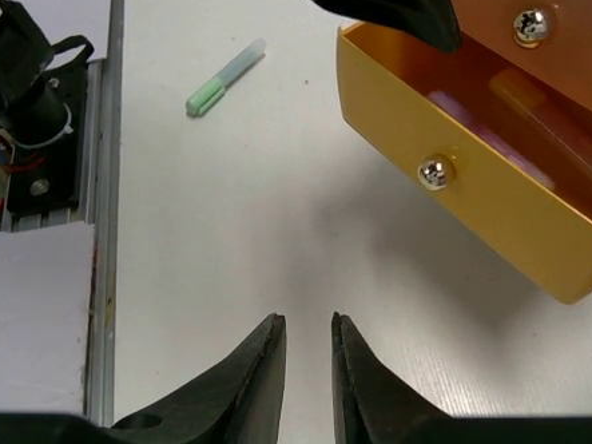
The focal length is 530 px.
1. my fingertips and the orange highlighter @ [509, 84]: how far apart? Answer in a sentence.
It's 31.6 cm.
